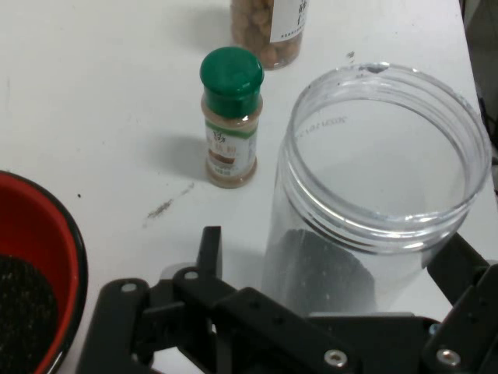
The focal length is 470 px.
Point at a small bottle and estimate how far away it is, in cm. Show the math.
Position in the image: (232, 74)
Endpoints: (205, 117), (258, 117)
Span in the image = 258 − 205 = 53 px
Actual span ≈ 3.2 cm
Depth = focal length × actual span / span in the image = 470 × 3.2 / 53 = 28.4 cm
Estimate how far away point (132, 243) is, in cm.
31.7
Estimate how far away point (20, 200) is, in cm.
27.0
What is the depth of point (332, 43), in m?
0.425
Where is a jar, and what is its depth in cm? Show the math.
Position in the image: (267, 26)
Endpoints: (232, 34), (302, 34)
Span in the image = 302 − 232 = 70 px
Actual span ≈ 5.9 cm
Depth = focal length × actual span / span in the image = 470 × 5.9 / 70 = 39.6 cm
